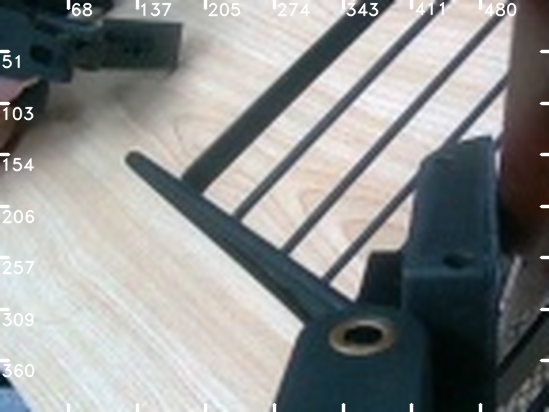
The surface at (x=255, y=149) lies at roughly 15 inches from the camera.
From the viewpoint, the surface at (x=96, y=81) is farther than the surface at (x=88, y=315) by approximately 4 inches.
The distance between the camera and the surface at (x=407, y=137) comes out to 13 inches.
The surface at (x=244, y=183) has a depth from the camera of 14 inches.
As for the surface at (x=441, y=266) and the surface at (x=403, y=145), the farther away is the surface at (x=403, y=145).
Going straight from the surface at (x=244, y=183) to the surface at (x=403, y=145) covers 3 inches.
